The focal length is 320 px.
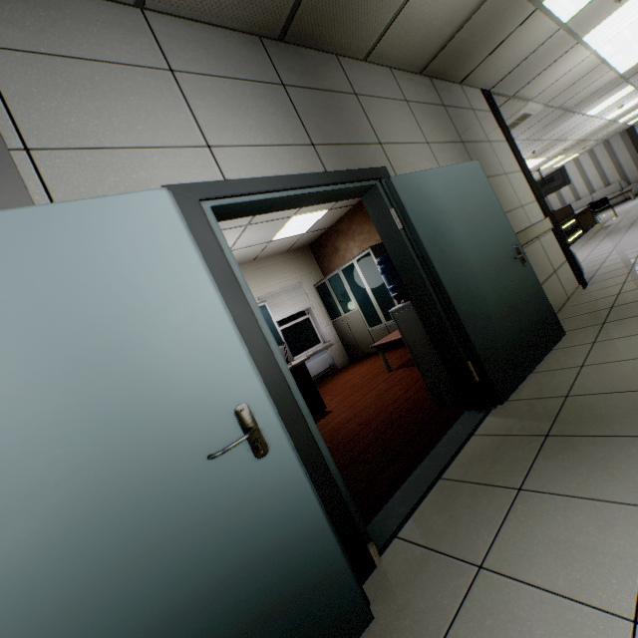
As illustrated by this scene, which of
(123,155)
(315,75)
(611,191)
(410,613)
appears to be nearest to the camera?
(410,613)

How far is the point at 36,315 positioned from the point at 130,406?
1.38 ft

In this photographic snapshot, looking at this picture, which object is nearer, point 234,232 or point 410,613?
point 410,613

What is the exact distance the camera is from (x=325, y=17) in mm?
2400

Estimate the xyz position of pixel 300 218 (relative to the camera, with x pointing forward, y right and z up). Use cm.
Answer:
(634, -37, 199)

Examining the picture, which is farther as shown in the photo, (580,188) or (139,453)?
(580,188)

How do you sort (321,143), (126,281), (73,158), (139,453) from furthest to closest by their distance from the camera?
1. (321,143)
2. (73,158)
3. (126,281)
4. (139,453)

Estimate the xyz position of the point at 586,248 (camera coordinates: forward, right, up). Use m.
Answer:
(8.02, 6.73, 1.77)

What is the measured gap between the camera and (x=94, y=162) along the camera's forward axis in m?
1.45

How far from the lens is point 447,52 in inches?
137

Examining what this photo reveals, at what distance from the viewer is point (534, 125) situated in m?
7.75

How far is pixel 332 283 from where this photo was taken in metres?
7.71

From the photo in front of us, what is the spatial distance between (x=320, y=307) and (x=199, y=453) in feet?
23.7

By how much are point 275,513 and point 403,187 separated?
244 centimetres

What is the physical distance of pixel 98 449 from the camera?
3.42 feet

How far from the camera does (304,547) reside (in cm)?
127

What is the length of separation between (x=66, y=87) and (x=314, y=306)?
22.6 ft

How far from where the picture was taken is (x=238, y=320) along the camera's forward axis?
1594 millimetres

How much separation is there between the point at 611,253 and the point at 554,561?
279 inches

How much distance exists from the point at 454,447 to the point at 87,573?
2126 mm

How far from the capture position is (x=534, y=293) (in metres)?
3.20

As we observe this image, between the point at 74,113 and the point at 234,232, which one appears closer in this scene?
the point at 74,113

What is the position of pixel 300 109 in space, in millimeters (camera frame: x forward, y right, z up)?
(2348, -136, 1544)
